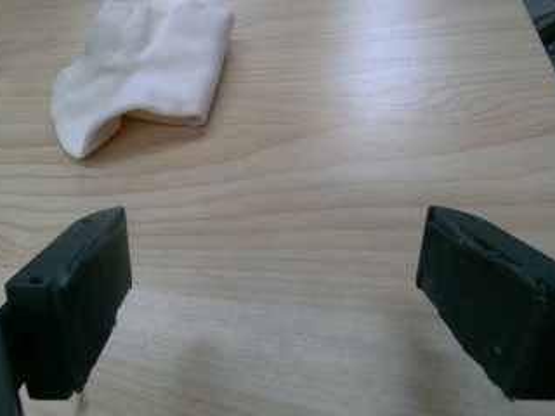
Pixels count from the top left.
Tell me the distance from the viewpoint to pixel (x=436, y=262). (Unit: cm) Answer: 8.7
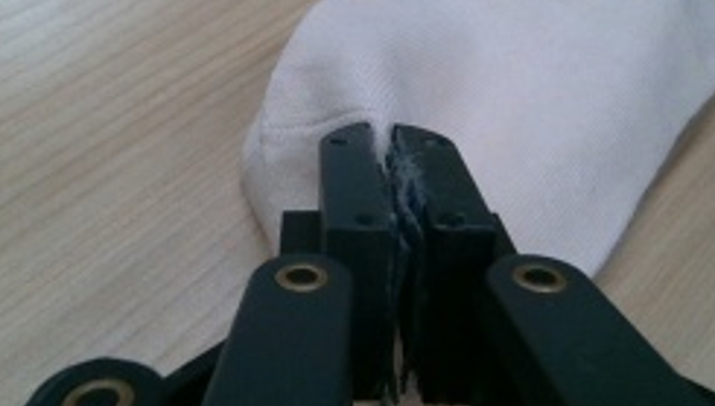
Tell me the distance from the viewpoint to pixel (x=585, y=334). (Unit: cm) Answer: 6.6
